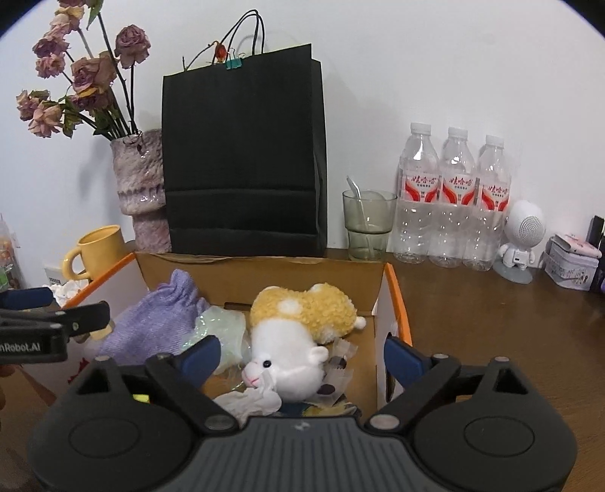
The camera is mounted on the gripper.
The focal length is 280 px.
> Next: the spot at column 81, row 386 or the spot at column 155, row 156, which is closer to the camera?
the spot at column 81, row 386
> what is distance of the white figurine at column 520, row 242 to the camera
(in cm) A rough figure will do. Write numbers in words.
thirty-six centimetres
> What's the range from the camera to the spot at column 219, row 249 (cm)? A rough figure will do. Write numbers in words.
forty-four centimetres
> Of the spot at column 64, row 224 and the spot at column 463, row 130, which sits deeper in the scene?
the spot at column 64, row 224
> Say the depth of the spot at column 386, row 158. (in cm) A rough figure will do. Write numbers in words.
forty-two centimetres
